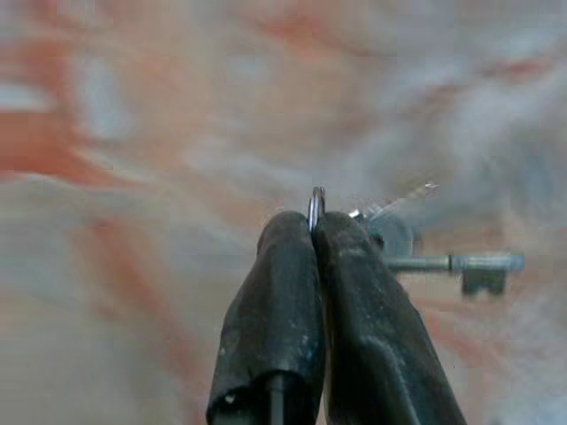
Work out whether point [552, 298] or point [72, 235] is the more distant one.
point [552, 298]
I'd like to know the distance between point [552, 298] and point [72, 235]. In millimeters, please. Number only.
488
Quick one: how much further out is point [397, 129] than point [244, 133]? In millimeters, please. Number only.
32
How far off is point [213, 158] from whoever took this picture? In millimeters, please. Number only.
175
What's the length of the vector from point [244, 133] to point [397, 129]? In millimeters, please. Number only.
91
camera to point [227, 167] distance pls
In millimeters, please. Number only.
180
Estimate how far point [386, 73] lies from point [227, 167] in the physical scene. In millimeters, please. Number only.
96
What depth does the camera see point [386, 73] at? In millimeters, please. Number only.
185
